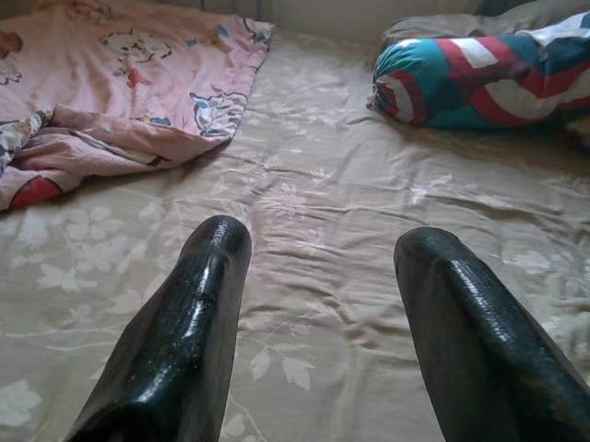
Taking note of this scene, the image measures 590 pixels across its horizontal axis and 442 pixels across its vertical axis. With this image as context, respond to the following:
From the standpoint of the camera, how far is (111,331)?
1.349ft

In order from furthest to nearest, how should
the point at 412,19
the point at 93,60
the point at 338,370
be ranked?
the point at 412,19, the point at 93,60, the point at 338,370

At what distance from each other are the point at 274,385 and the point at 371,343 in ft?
0.430

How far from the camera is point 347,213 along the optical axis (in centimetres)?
63.5

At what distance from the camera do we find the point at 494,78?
818 millimetres

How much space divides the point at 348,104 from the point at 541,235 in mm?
526

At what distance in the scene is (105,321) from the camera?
1.374 feet

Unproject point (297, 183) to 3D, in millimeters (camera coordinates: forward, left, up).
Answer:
(675, -2, 69)

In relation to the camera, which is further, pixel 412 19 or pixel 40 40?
pixel 412 19

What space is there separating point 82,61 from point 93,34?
0.583 ft

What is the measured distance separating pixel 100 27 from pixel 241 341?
100.3 cm

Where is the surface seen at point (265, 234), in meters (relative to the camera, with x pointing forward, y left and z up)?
(0.567, 0.046, -0.019)

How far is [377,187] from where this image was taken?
705mm

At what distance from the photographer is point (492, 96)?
0.830m

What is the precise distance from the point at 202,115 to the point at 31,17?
64.1 centimetres

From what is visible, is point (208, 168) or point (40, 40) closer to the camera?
point (208, 168)

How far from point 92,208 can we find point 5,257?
123 mm

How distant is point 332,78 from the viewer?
105.6cm

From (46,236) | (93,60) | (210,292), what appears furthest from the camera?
(93,60)

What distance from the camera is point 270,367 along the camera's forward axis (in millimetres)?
410

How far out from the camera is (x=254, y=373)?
40.3cm

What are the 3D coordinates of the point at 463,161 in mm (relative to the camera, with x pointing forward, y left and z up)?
(818, -369, 133)

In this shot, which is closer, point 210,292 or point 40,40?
point 210,292
